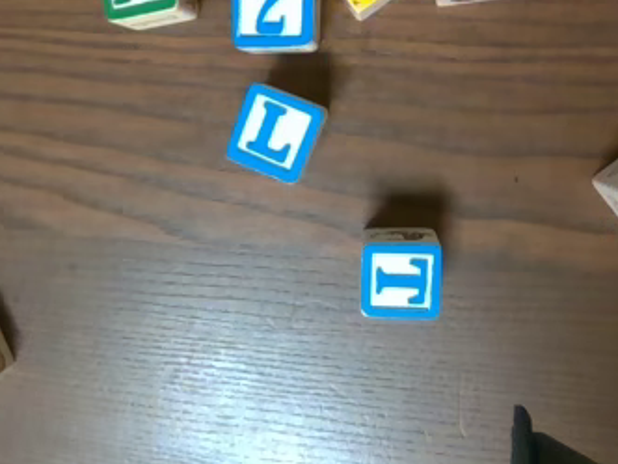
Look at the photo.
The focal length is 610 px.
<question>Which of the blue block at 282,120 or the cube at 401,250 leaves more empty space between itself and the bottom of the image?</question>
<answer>The blue block.</answer>
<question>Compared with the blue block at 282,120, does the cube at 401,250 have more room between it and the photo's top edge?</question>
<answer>Yes.</answer>
